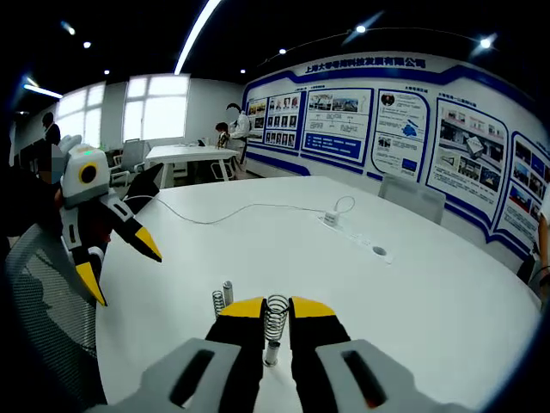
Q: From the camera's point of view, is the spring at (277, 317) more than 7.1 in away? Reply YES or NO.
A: NO
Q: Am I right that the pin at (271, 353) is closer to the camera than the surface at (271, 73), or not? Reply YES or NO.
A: YES
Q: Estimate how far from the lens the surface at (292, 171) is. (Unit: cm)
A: 326.7 cm
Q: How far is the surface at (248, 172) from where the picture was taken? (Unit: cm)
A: 457.6 cm
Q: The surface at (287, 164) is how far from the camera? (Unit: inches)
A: 131.6 in
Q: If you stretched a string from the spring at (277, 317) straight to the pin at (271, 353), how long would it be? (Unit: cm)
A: 6.3 cm
